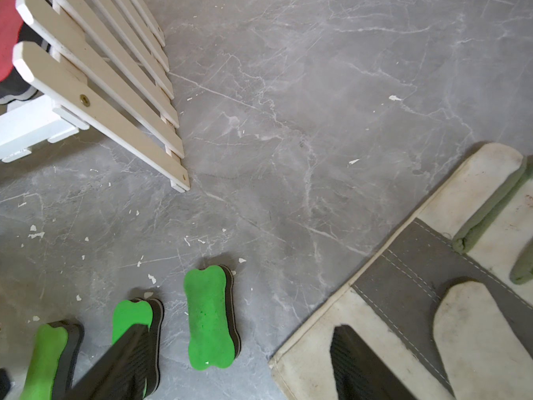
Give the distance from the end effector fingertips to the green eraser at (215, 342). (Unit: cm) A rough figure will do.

13

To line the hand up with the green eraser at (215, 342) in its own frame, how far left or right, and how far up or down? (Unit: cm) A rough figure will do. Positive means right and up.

(-2, -11)

